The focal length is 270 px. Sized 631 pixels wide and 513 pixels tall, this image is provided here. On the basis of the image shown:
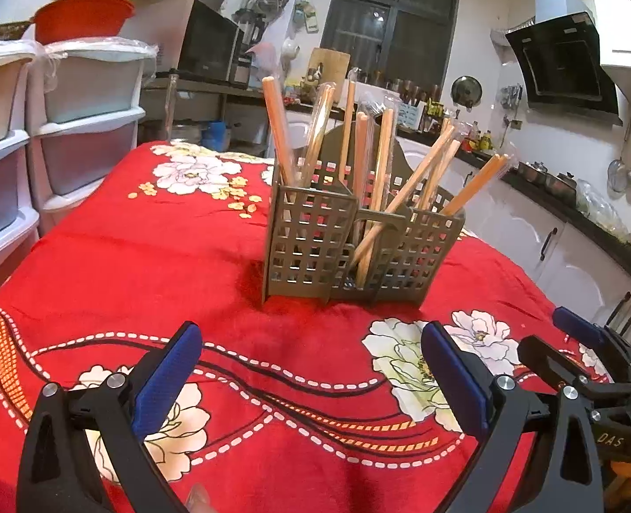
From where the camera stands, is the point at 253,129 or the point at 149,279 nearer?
the point at 149,279

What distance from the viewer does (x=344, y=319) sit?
0.233 meters

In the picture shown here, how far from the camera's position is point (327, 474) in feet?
0.378

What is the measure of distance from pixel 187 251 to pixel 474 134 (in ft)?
7.373

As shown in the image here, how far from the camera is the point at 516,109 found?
1475mm

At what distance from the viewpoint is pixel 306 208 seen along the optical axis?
0.655 feet

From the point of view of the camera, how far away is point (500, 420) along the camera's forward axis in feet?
0.156

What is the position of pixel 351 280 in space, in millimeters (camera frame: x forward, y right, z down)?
(255, 34, 23)

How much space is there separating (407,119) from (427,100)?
28.4 cm

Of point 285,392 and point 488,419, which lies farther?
point 285,392

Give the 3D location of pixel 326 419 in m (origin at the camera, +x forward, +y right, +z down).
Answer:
(0.148, 0.007, 0.102)

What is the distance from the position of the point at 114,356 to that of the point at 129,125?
0.649 meters

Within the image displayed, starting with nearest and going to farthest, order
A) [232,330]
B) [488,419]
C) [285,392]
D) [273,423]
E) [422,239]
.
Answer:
[488,419]
[273,423]
[285,392]
[232,330]
[422,239]

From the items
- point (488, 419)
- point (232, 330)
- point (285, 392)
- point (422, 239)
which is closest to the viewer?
point (488, 419)

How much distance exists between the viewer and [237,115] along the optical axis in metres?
1.647

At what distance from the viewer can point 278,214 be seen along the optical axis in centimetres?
20.0

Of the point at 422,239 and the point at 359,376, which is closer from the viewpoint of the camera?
the point at 359,376

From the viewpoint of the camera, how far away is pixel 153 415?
0.061m

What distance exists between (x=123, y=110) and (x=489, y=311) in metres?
0.856

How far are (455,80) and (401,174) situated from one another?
2395 mm

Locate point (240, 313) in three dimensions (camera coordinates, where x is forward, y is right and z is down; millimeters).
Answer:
(212, -61, 46)

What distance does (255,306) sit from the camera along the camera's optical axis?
8.78 inches

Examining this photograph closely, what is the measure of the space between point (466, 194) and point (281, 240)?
163 millimetres
